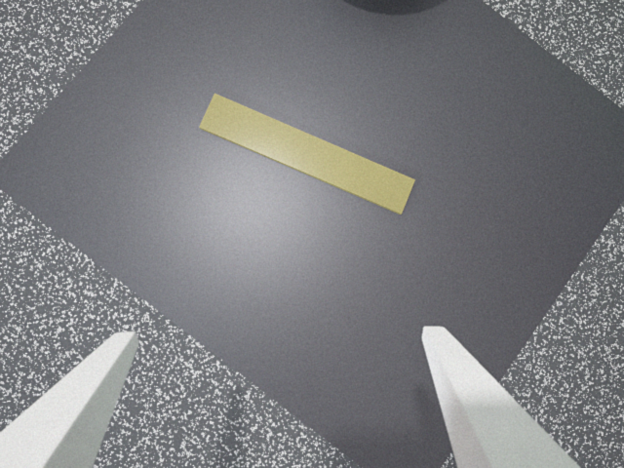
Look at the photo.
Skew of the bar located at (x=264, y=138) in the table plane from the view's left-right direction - 23 degrees
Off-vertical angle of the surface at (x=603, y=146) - 90 degrees
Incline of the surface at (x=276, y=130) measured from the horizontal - 0 degrees
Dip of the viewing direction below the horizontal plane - 84 degrees
